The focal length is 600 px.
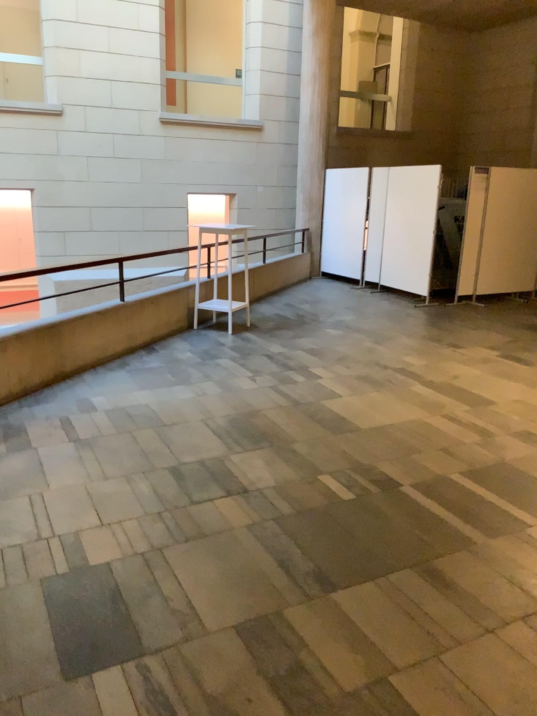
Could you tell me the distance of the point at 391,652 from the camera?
2.16m

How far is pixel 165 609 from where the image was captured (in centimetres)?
234

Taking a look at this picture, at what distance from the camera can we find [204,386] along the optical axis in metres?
4.87

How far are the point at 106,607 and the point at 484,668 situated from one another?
55.8 inches

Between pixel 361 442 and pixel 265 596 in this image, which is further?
pixel 361 442

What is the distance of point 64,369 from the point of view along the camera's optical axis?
4.96m

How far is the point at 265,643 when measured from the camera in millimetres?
2180

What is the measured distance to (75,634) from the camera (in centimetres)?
219

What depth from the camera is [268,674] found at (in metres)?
2.05

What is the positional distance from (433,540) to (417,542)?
3.5 inches

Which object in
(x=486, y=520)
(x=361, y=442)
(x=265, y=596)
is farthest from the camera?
(x=361, y=442)

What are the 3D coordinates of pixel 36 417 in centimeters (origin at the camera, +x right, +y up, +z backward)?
(-162, -47, -419)

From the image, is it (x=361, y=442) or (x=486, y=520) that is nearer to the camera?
(x=486, y=520)

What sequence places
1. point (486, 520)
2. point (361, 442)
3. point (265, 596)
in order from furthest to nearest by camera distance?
point (361, 442) > point (486, 520) > point (265, 596)

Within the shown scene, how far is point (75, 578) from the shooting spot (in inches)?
98.4

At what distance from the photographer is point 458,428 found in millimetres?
4219

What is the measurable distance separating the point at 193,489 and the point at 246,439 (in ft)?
2.44

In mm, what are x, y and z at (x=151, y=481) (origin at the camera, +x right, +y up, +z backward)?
(-654, -736, -3352)

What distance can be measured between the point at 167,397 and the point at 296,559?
2.21 m

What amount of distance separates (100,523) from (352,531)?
1.23 meters

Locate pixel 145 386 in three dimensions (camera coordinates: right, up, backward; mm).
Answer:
(-987, -290, -4824)

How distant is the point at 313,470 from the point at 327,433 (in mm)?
561
